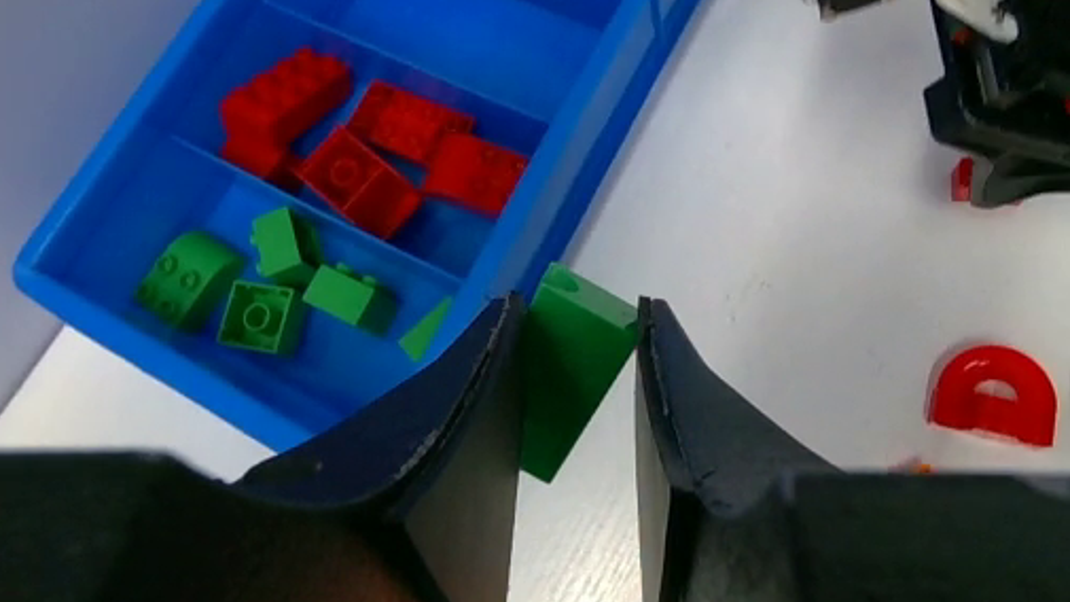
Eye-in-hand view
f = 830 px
**If you sort the green lego at column 185, row 285 and the red arch by negative x ascending, which is at index 0, the green lego at column 185, row 285 or the red arch?
[a] the red arch
[b] the green lego**
a

**Rotate this picture by 180°. Which side is the red arch on relative to the green lego at column 185, row 285, left or right?
[a] right
[b] left**
b

